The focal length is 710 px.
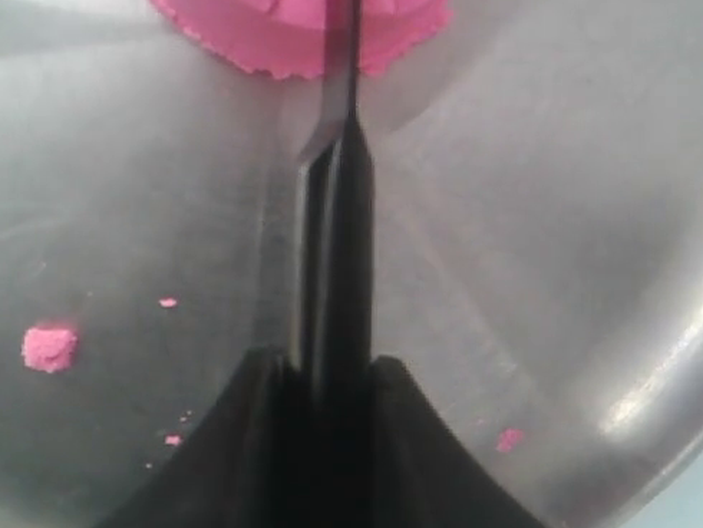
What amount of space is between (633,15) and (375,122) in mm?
61

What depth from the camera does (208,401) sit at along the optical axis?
14.5 centimetres

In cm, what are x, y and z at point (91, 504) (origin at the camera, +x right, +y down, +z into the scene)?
(-5.2, 4.8, 14.0)

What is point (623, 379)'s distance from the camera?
160mm

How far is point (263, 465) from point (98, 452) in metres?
0.055

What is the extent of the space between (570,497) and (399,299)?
57 millimetres

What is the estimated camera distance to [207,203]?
14.2 centimetres

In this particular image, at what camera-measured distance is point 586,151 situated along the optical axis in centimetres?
15.7

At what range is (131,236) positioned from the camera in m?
0.140

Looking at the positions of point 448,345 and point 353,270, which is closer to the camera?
point 353,270

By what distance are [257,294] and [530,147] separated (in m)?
0.067

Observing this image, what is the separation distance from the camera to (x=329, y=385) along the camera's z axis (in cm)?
10.8

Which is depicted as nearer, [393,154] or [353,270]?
[353,270]

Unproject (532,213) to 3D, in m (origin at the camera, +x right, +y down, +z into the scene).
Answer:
(0.039, -0.011, 0.155)

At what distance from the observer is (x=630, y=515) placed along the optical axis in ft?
0.535

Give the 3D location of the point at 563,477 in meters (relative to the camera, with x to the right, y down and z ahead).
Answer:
(0.046, 0.046, 0.157)

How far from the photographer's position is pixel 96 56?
5.38 inches

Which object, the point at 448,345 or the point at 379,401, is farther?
the point at 448,345

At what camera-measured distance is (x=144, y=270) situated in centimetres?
14.1

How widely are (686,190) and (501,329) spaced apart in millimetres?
52
